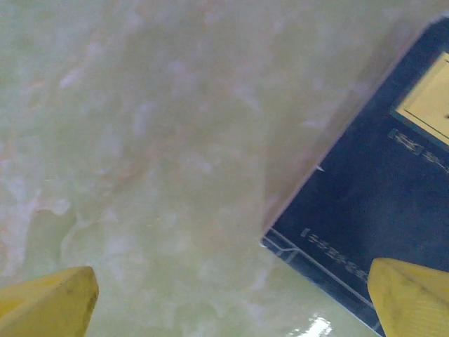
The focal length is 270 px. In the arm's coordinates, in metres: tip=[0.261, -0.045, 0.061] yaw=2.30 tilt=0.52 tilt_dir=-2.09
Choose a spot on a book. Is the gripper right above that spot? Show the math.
Book: at (373, 201)
Where the gripper would land: (248, 243)
Offset right in the image ≈ 0.059 m
Offset up in the image ≈ 0.021 m
Image right, in the arm's axes = (cos(yaw), sin(yaw)) = (cos(2.30), sin(2.30)) = (-0.666, 0.746)
Image up, in the arm's axes = (-sin(yaw), cos(yaw)) = (-0.746, -0.666)
Move = offset right · image right + offset up · image up = 0.059 · (-0.666, 0.746) + 0.021 · (-0.746, -0.666) = (-0.055, 0.030) m
Target = tip + move = (0.261, -0.045) + (-0.055, 0.030) = (0.206, -0.015) m
Length of the move = √((-0.055)² + 0.030²) = 0.063 m
Lined up (within 0.02 m)? 0.063 ≥ 0.02, so no
